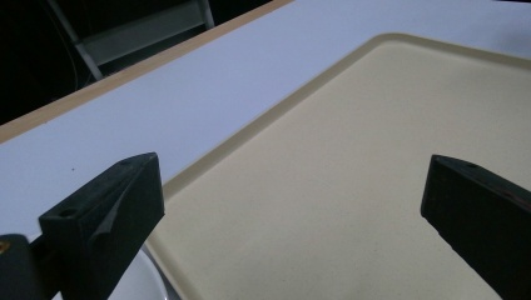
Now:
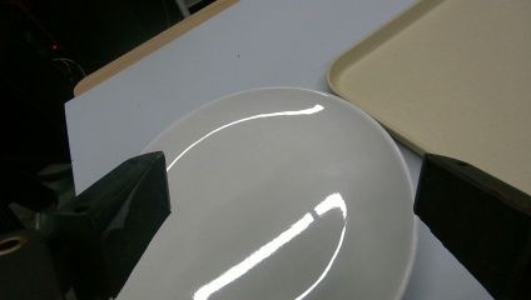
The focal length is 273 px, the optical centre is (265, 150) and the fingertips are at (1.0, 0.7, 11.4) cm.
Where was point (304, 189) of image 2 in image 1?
out of view
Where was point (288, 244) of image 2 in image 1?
out of view
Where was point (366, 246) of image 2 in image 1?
out of view
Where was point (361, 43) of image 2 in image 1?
[185, 171]
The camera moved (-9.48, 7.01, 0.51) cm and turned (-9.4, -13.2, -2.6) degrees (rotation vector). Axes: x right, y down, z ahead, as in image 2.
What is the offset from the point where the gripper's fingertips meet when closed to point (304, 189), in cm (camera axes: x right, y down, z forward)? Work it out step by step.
In image 1: out of view, so can't triangulate
Depth ~ 17.7 cm
Right of the camera = (x - centre x) * depth / focal length = (304 - 265) * 17.7 / 273 = 2.5 cm
Down from the camera = (y - centre y) * depth / focal length = (189 - 150) * 17.7 / 273 = 2.5 cm
From the fingertips = (right, down, depth) - fingertips = (2.5, 2.5, 17.7) - (1.0, 0.7, 11.4) = (1.5, 1.8, 6.3) cm
Between the fingers? no
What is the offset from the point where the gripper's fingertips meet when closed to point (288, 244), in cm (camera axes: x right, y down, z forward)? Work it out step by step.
In image 1: out of view, so can't triangulate
Depth ~ 15.8 cm
Right of the camera = (x - centre x) * depth / focal length = (288 - 265) * 15.8 / 273 = 1.3 cm
Down from the camera = (y - centre y) * depth / focal length = (244 - 150) * 15.8 / 273 = 5.4 cm
From the fingertips = (right, down, depth) - fingertips = (1.3, 5.4, 15.8) - (1.0, 0.7, 11.4) = (0.3, 4.7, 4.4) cm
Between the fingers? no
